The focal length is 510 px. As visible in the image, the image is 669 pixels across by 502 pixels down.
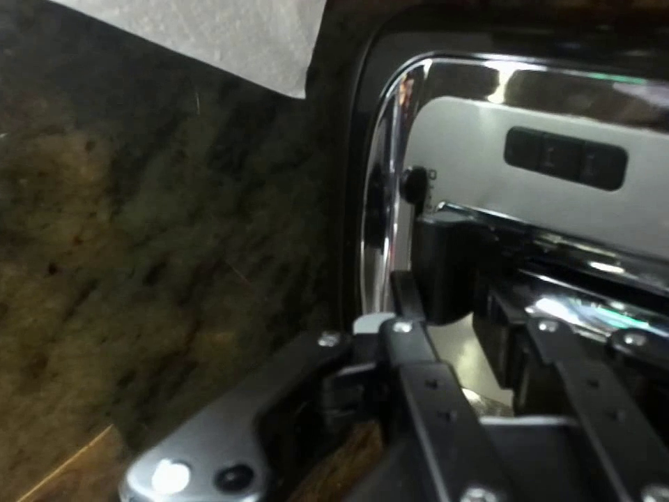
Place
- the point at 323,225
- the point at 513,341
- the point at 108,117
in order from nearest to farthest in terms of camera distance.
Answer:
1. the point at 513,341
2. the point at 108,117
3. the point at 323,225

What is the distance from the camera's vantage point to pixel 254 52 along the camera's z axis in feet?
0.617

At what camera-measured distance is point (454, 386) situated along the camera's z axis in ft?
0.317

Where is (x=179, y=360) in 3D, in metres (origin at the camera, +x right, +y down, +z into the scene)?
(-0.063, 0.045, 0.209)

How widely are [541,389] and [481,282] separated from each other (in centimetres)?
5.6

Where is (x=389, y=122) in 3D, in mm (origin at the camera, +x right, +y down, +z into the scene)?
(20, -47, 188)

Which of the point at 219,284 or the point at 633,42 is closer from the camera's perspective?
the point at 633,42

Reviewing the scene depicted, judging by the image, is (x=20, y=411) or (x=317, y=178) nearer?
(x=20, y=411)

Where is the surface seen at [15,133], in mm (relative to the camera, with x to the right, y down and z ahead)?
(-94, -35, 155)

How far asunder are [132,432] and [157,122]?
121mm

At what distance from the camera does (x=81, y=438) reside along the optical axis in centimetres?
19.3

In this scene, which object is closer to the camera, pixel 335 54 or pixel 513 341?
pixel 513 341

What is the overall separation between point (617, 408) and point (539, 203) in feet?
0.260

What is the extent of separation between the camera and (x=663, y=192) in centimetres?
12.9

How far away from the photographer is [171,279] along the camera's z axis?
19.8 cm

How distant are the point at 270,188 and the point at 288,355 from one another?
112 millimetres

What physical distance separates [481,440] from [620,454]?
0.068 feet

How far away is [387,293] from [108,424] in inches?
4.67

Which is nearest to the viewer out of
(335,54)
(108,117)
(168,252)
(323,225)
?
(108,117)

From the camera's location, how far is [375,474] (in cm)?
8.5

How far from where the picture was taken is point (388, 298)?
8.12 inches

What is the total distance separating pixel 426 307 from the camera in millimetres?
167

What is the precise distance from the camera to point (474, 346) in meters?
0.183
